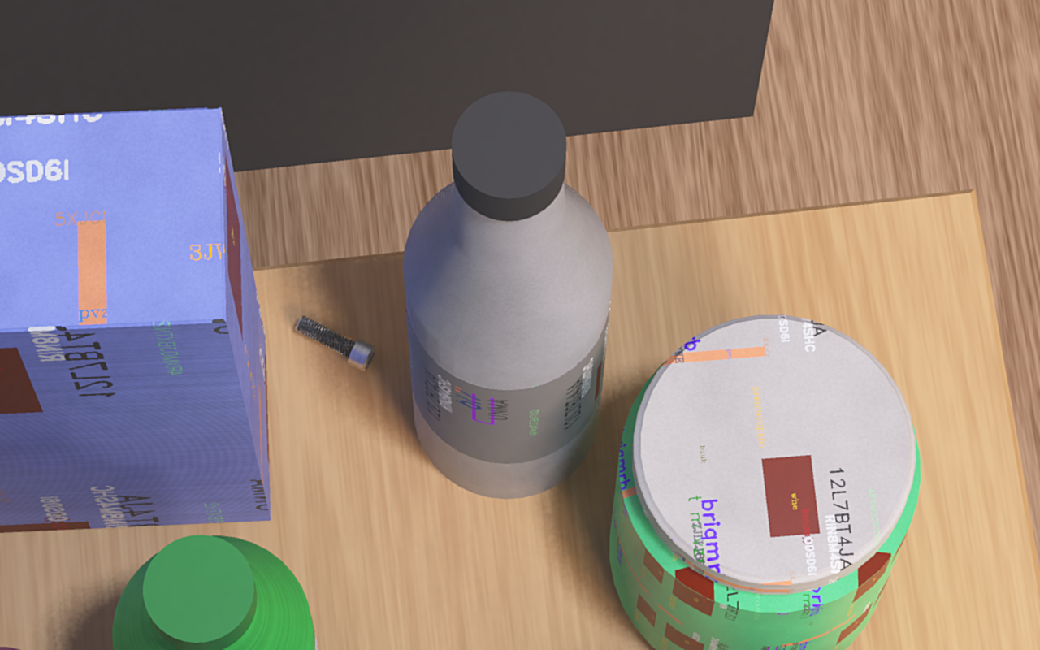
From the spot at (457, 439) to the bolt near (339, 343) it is 8 cm.
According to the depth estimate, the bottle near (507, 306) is 98 cm from the camera.
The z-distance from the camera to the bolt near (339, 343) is 114 cm.
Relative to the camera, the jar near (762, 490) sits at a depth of 101 cm.
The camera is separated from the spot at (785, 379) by 102 cm.
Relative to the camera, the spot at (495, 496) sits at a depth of 113 cm.
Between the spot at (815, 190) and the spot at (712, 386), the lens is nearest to the spot at (712, 386).
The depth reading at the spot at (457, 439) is 108 cm.
